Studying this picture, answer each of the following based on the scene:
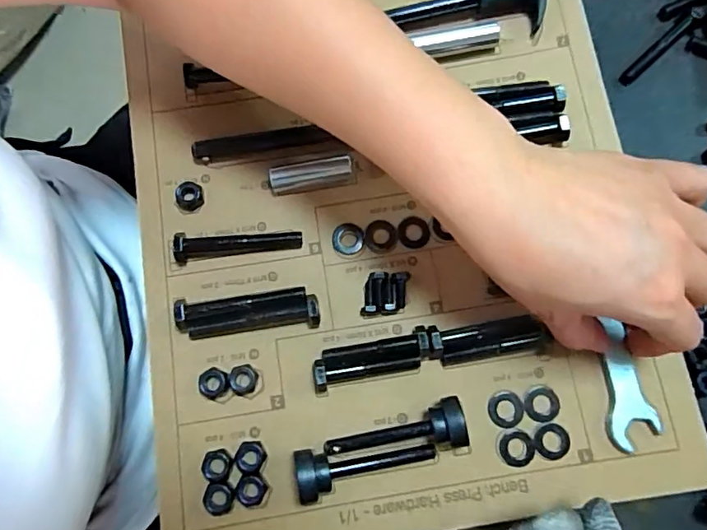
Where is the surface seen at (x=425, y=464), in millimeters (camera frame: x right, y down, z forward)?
(40, 111, 298)

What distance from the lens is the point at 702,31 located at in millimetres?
377

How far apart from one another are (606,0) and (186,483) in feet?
1.452

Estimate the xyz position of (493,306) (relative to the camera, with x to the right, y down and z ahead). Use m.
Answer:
(0.083, 0.024, 0.313)

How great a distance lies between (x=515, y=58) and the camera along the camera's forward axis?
0.334 m

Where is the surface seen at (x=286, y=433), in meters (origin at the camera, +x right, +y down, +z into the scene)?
(-0.038, 0.094, 0.298)

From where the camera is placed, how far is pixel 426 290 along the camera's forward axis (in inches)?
12.44

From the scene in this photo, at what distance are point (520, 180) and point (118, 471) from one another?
1.073 ft

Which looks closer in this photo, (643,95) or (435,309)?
(435,309)

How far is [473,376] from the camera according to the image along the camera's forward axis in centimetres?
30.6

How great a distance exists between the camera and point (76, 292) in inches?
11.37

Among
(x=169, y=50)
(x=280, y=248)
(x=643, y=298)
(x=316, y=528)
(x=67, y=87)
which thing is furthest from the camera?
(x=67, y=87)

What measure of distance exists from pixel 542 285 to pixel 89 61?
4.628 ft

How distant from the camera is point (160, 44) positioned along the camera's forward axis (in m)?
0.349

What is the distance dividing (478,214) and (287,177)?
5.40 inches

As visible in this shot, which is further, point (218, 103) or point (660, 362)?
point (218, 103)

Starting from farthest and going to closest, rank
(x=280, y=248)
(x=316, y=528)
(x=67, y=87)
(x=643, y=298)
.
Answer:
(x=67, y=87)
(x=280, y=248)
(x=316, y=528)
(x=643, y=298)

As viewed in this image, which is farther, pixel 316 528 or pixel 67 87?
pixel 67 87

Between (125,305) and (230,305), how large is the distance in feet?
0.352

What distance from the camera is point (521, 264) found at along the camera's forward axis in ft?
0.746

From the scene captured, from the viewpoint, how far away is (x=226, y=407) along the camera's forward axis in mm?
300

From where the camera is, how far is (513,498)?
29.4 centimetres

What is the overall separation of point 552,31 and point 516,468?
0.270m
